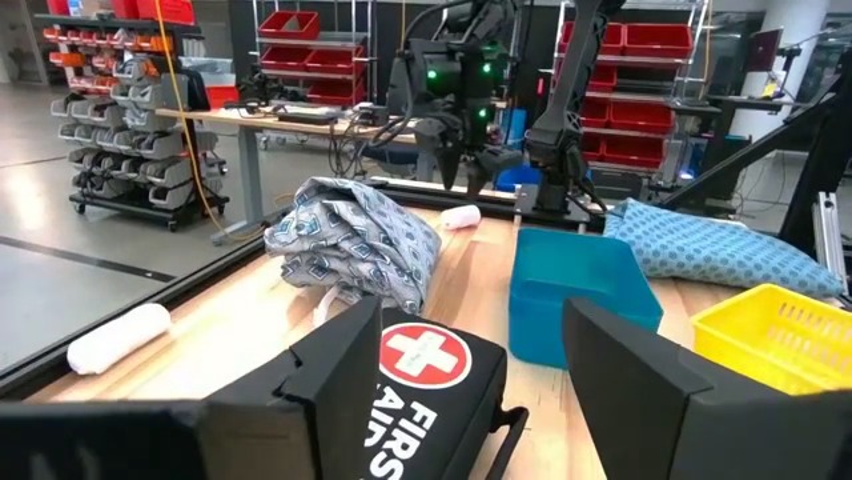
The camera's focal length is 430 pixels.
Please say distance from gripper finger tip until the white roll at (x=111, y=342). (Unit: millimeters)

The white roll at (x=111, y=342) is located 366 mm from the end effector's fingertips.

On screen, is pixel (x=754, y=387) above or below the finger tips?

In the picture, pixel (x=754, y=387) is below the finger tips.

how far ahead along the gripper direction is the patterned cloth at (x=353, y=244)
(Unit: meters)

The forward offset of the patterned cloth at (x=353, y=244) from the gripper's fingertips along the gripper's pointing direction is 0.312 m.

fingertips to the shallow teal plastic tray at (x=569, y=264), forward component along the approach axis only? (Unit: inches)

Moving straight along its axis, the tool tip reaches the level of the shallow teal plastic tray at (x=569, y=264) after 15.2 in.

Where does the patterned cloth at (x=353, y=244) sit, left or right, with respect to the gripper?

With respect to the fingers, the patterned cloth at (x=353, y=244) is located on the left.

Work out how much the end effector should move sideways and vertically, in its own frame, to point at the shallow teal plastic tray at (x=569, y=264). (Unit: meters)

In the gripper's frame, pointing the fingers straight at the shallow teal plastic tray at (x=569, y=264) calls for a shift of 0.157 m right and 0.146 m down.

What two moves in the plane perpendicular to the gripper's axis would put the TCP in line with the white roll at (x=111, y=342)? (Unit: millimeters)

The sideways and vertical offset from the gripper's axis to the white roll at (x=111, y=342) is 271 mm left and 139 mm down.

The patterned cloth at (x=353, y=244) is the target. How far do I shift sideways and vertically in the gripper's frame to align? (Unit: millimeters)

Aligning the claw with the patterned cloth at (x=353, y=244) in the tool frame takes 88 mm left and 94 mm down.

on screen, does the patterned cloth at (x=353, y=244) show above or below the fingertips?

In the image, the patterned cloth at (x=353, y=244) is above the fingertips.

